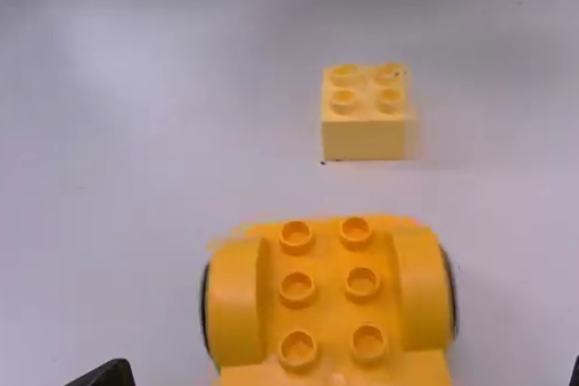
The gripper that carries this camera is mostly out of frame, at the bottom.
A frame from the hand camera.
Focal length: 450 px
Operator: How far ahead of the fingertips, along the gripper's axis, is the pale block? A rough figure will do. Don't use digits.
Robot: nine centimetres
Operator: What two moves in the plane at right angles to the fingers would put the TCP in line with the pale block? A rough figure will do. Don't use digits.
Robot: right: zero centimetres, up: four centimetres
